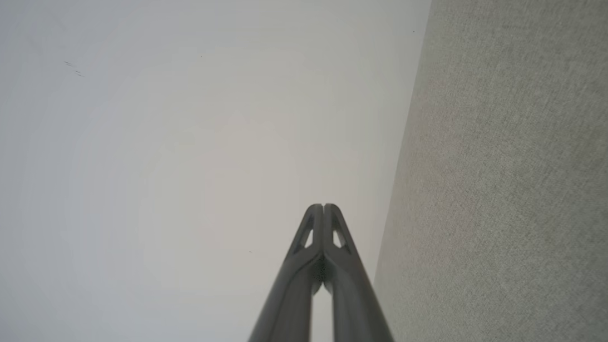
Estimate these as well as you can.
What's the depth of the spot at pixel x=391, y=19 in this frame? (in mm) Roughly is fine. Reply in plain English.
Depth: 454 mm.
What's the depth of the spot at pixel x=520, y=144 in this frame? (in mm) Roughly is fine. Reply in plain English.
Depth: 154 mm.
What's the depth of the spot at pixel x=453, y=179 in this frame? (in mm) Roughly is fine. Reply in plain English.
Depth: 230 mm.
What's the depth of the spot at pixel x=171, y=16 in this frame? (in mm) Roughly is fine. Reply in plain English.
Depth: 449 mm.
